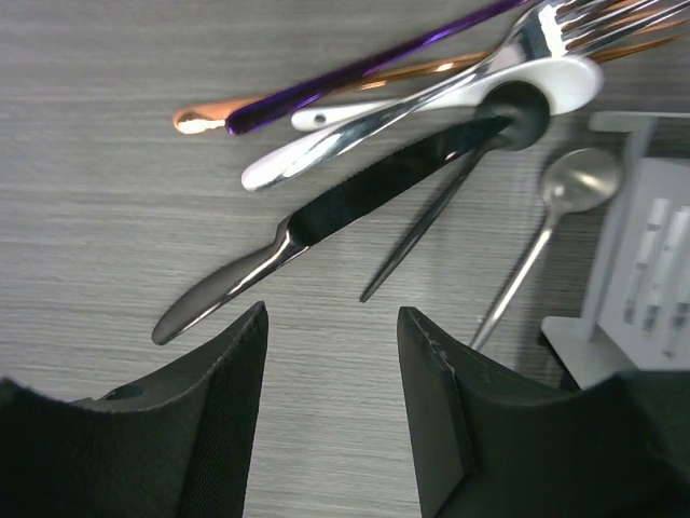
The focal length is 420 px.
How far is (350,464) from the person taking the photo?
0.855 feet

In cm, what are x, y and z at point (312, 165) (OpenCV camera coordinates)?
(-1.6, -4.5, 20.1)

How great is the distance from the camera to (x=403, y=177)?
196 millimetres

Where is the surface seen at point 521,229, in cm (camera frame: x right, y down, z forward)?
(8.4, -1.5, 20.2)

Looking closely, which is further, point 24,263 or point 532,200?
point 24,263

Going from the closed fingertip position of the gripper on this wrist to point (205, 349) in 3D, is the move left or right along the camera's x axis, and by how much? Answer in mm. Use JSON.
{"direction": "left", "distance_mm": 31}

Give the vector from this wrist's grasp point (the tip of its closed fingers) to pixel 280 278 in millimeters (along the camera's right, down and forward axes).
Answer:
(-31, -9, 74)

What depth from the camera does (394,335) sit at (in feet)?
0.747

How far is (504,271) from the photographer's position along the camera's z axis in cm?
21.0

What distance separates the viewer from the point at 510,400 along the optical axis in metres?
0.064

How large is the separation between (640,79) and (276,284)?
0.190 meters

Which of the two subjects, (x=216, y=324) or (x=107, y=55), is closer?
(x=107, y=55)

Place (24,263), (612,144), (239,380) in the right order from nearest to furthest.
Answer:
(239,380) < (612,144) < (24,263)

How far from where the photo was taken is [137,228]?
8.72 inches

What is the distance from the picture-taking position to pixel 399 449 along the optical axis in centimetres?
25.3

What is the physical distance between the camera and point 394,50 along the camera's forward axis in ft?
0.593

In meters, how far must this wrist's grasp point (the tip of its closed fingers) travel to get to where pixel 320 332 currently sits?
0.086

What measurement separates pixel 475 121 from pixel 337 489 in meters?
0.231

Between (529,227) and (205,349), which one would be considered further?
(529,227)

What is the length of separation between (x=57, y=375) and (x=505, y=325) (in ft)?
0.877

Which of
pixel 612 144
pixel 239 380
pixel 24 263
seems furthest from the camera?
pixel 24 263

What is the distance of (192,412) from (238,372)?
3.3 cm

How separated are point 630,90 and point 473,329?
0.423 feet

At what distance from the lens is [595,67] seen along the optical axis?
0.176 m

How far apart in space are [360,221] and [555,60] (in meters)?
0.106

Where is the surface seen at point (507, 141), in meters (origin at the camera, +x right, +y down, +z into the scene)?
(0.072, -0.053, 0.188)

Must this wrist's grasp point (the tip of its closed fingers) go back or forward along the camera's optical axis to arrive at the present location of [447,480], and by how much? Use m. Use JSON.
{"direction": "back", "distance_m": 0.064}
